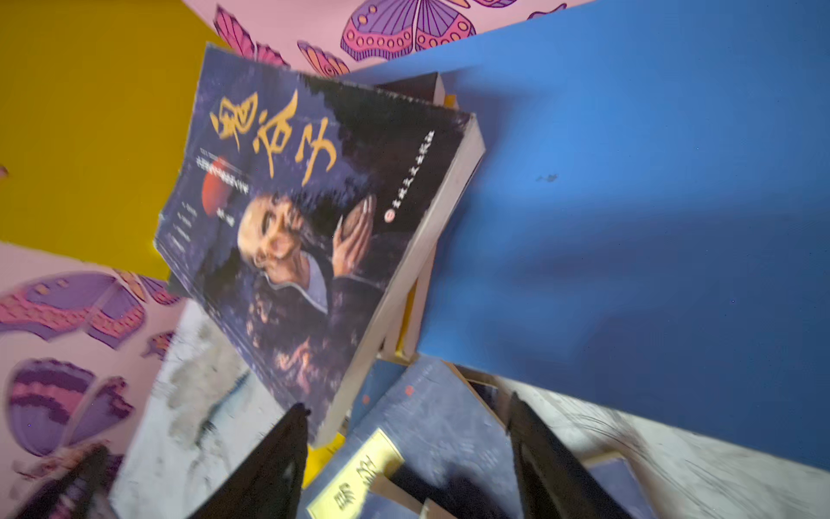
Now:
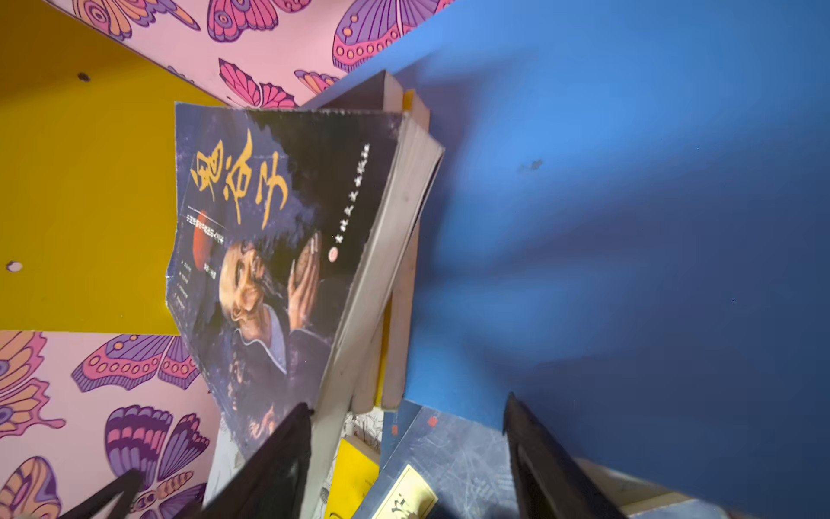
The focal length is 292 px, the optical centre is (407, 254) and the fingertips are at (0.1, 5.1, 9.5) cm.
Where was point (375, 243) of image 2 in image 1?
[431, 211]
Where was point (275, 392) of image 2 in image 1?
[311, 329]
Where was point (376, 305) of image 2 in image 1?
[419, 264]
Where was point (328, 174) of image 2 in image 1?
[386, 149]
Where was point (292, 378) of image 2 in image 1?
[335, 317]
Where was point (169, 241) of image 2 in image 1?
[168, 180]
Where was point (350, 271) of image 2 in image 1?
[409, 230]
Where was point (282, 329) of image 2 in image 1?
[323, 275]
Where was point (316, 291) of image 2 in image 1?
[367, 244]
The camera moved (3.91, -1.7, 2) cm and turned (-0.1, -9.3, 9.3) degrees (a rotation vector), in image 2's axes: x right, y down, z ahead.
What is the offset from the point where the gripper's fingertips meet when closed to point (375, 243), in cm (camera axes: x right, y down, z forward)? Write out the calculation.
Match in image 1: (431, 211)
Lens distortion: small
With the camera's turn undone = (431, 211) rotated by (0.1, 9.3, -9.3) degrees = (472, 202)
Shift in x = 472 - 375 = 97 px
Pixels from centre = 472 - 407 = 65 px
Depth = (focal length × move right - pixels from centre × move ahead) / shift = (292 × 3.91 - 65 × 2) / 97 = (1141.72 - 130) / 97 = 1011.72 / 97 = 10.4 cm
Right of the camera = (x - centre x) × depth / focal length = (375 - 407) × 10.4 / 292 = -1.1 cm
Down from the camera = (y - centre y) × depth / focal length = (243 - 254) × 10.4 / 292 = -0.4 cm
Offset = (right, down, depth) - fingertips = (-1.1, -0.4, 10.4) - (0.1, 5.1, 9.5) = (-1.2, -5.5, 0.9) cm
Would closing now pinch that exact spot? no
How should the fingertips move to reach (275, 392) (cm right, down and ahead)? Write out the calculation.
Match in image 1: (311, 329)
Lens distortion: small
With the camera's turn undone = (311, 329) rotated by (0.1, 9.3, -9.3) degrees = (374, 336)
Shift in x = 374 - 275 = 99 px
Pixels from centre = 374 - 407 = -33 px
Depth = (focal length × move right - pixels from centre × move ahead) / shift = (292 × 3.91 - (-33) × 2) / 99 = (1141.72 - (-66)) / 99 = 1207.72 / 99 = 12.2 cm
Right of the camera ≈ -5.6 cm
Down from the camera ≈ 5.4 cm
Offset = (right, down, depth) - fingertips = (-5.6, 5.4, 12.2) - (0.1, 5.1, 9.5) = (-5.7, 0.3, 2.7) cm
Would closing now pinch that exact spot? no
